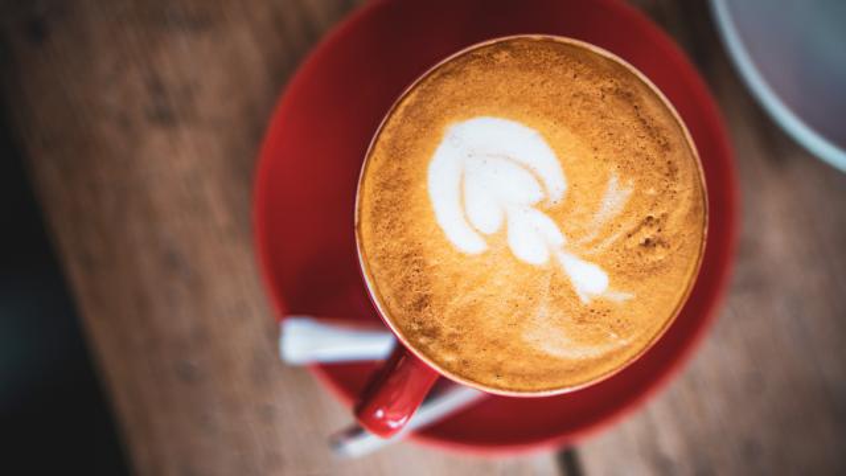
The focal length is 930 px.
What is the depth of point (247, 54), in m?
0.333
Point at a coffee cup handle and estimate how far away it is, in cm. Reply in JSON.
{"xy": [394, 393], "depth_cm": 25.3}
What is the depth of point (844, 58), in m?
0.329
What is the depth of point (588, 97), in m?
0.253
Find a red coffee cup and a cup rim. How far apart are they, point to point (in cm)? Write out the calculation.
Red coffee cup: at (422, 369), depth ≈ 25.4 cm
Cup rim: at (369, 278), depth ≈ 25.3 cm
Offset across the image ≈ 2.9 cm
Depth offset = 25.4 − 25.3 = 0.1 cm
Straight-line distance = √(offset across the image² + depth offset²) = √(2.9² + 0.1²) = 2.9 cm
